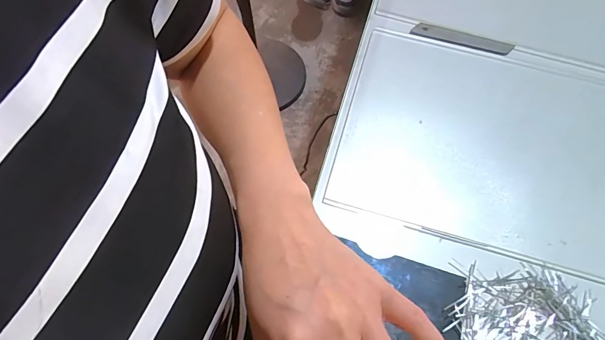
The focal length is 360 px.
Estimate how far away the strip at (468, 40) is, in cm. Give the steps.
Edge pixels: (413, 27), (511, 50)
Real size ≈ 10.2 cm
Apparent size = √((511 - 413)² + (50 - 27)²) = 101 px
Depth = focal length · real size / apparent size = 360 · 10.2 / 101 = 36.4 cm
